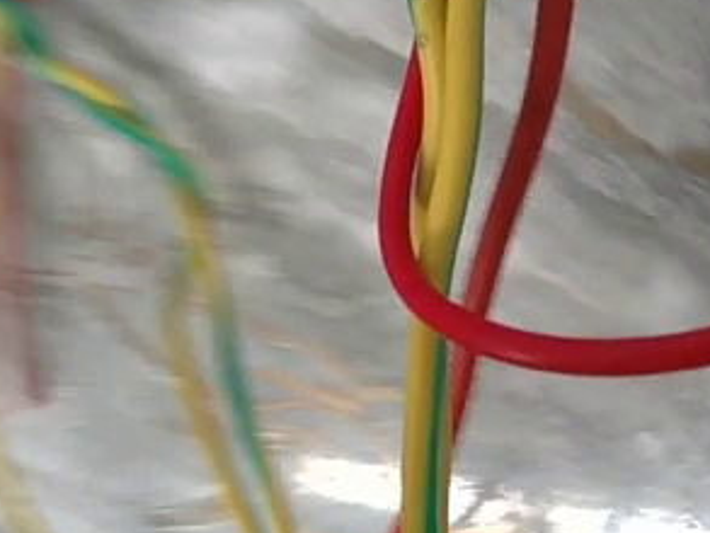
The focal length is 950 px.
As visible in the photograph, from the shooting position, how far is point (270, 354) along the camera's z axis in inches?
6.85

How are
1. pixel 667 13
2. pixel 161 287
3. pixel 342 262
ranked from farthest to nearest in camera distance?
pixel 161 287 → pixel 342 262 → pixel 667 13

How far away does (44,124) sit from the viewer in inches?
7.47

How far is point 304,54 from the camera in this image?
0.515 feet

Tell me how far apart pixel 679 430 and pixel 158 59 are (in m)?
0.109

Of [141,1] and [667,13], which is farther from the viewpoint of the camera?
[141,1]

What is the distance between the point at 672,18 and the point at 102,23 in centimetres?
10.2

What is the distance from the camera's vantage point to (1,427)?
21.7 centimetres

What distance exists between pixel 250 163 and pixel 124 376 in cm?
5.6

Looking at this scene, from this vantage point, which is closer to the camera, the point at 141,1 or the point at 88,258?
the point at 141,1

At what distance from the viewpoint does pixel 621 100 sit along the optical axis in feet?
0.434

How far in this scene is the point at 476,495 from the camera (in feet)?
0.519

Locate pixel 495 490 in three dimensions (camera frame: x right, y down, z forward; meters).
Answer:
(0.024, 0.038, 0.156)

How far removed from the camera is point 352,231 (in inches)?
6.28

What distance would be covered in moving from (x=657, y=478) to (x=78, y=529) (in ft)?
0.429

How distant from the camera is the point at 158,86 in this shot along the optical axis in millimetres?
173

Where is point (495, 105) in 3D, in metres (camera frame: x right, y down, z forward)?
(0.021, -0.024, 0.142)

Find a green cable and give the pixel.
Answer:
(432,442)
